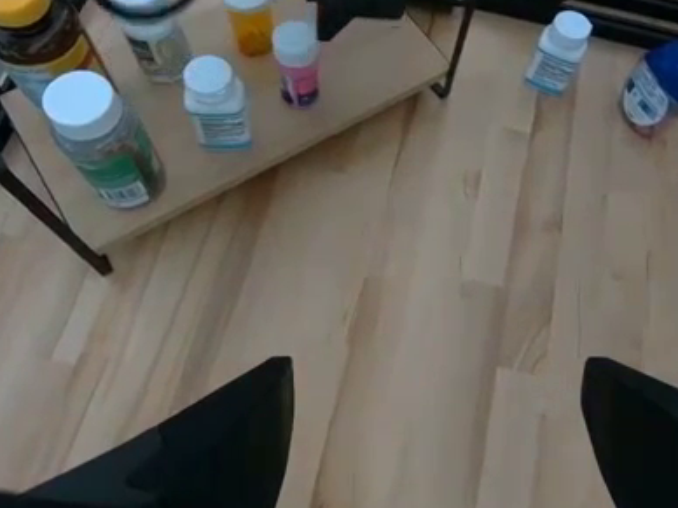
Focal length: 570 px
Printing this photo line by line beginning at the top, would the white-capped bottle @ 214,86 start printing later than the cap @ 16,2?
yes
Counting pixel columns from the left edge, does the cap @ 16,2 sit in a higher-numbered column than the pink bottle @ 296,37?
no
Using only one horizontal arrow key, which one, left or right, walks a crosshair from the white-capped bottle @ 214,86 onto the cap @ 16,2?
left
